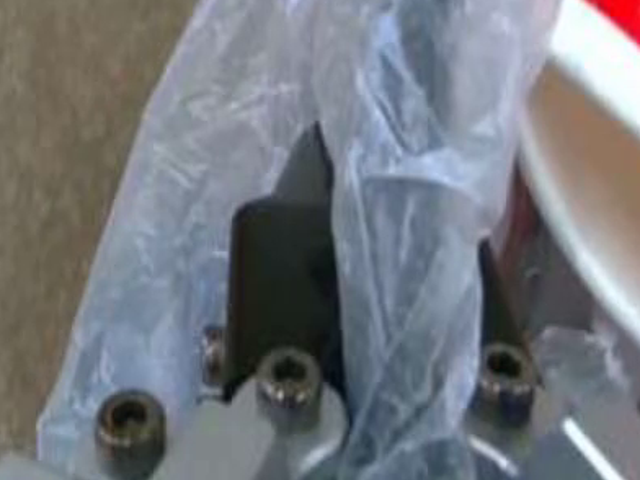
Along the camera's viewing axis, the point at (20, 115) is 39 cm out.
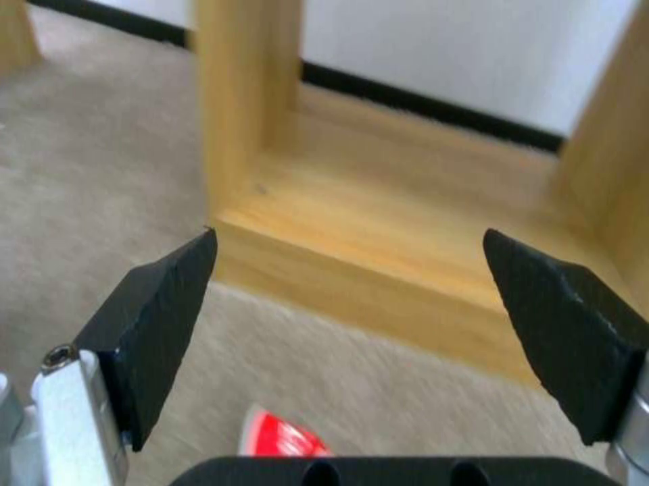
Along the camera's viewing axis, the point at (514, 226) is 56 cm out.
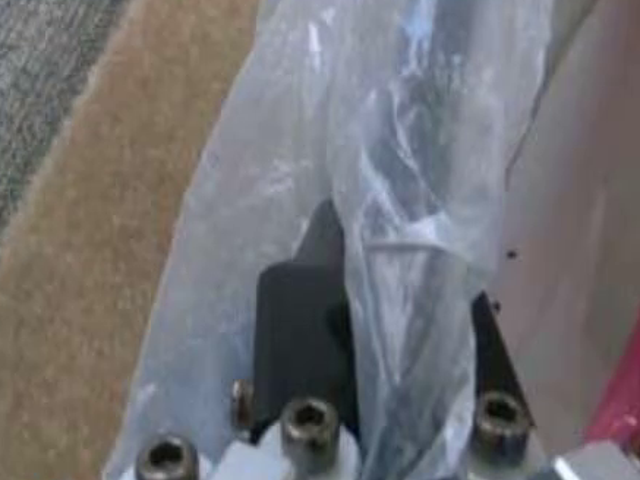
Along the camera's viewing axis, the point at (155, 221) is 42 cm out.
